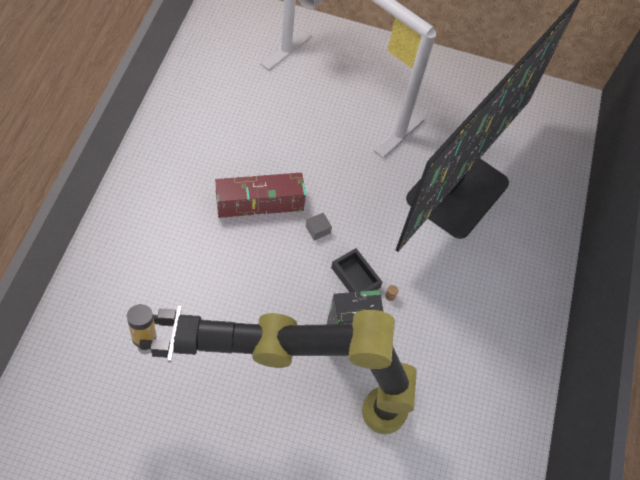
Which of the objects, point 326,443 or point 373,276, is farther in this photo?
point 373,276

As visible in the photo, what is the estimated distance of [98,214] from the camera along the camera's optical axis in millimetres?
1788

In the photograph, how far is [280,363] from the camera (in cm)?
140.0

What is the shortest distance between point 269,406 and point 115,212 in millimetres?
557

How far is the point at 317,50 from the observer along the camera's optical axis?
207.0 cm

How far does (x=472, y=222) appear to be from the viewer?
6.070 feet

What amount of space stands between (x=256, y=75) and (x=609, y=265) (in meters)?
0.959

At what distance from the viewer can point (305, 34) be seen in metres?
2.076

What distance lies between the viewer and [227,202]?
5.763 feet

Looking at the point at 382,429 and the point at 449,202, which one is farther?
the point at 449,202

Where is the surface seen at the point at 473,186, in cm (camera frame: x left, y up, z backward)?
(-36.0, 12.5, -189.8)

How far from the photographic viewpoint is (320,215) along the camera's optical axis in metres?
1.799

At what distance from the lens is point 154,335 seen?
1.407m

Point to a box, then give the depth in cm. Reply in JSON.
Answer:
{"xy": [260, 194], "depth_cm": 176.5}

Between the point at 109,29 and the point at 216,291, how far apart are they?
5.228 feet

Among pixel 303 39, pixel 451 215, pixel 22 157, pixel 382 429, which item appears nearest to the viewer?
pixel 382 429

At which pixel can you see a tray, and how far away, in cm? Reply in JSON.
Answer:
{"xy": [356, 272], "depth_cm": 177.1}

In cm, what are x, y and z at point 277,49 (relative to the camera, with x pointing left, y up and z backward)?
(10.7, 48.1, -204.6)

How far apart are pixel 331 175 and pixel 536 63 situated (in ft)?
1.701
